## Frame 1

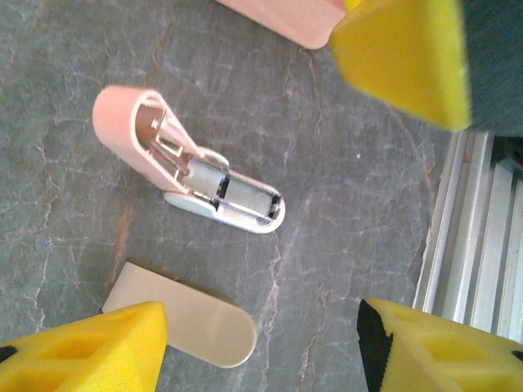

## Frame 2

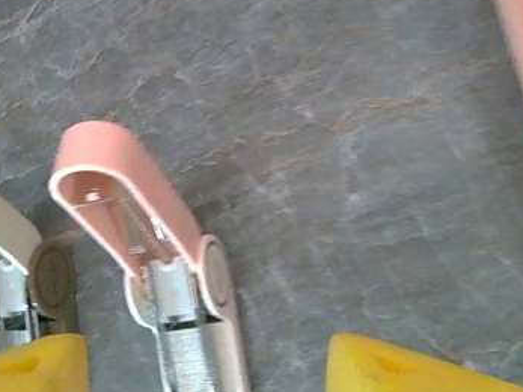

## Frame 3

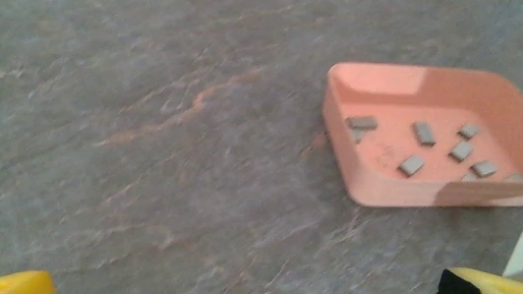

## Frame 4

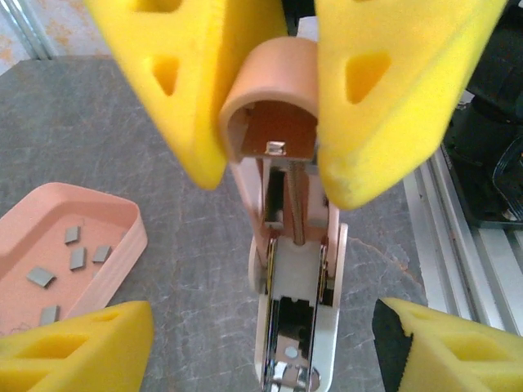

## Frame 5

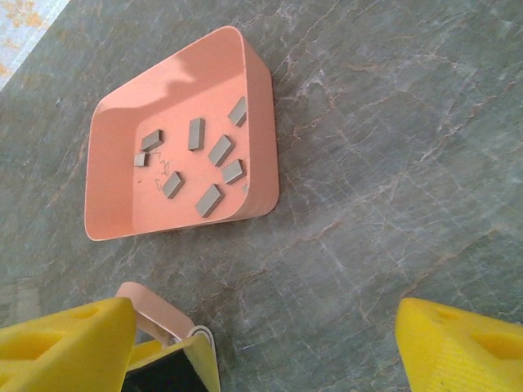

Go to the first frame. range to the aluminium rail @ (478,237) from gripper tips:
9.4 in
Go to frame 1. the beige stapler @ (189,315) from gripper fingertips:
1.8 in
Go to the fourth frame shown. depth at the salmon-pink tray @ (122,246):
10.8 in
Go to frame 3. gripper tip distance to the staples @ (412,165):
10.7 in
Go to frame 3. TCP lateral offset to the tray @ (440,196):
Right 5.8 in
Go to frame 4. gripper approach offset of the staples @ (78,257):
7.1 in
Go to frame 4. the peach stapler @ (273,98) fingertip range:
2.6 in
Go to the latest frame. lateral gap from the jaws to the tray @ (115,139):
Left 5.7 in
